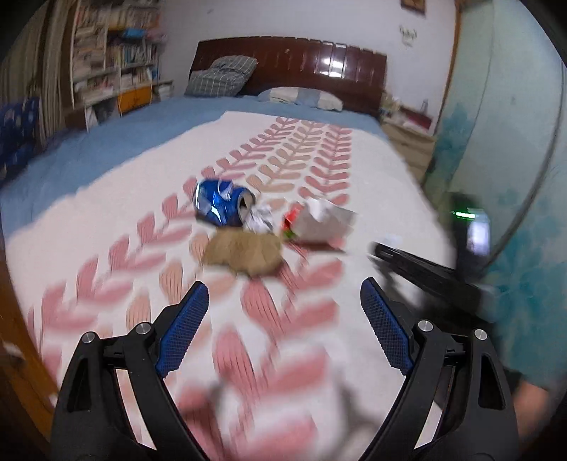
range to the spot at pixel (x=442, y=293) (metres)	0.15
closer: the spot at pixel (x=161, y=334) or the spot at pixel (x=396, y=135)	spot at pixel (x=161, y=334)
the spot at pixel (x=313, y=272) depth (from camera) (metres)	0.25
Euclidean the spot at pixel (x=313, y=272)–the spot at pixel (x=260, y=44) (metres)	1.96
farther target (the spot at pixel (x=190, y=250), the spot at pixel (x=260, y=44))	spot at pixel (x=260, y=44)
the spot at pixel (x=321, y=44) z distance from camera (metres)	1.25
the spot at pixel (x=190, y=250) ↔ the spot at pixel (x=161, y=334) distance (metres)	0.22
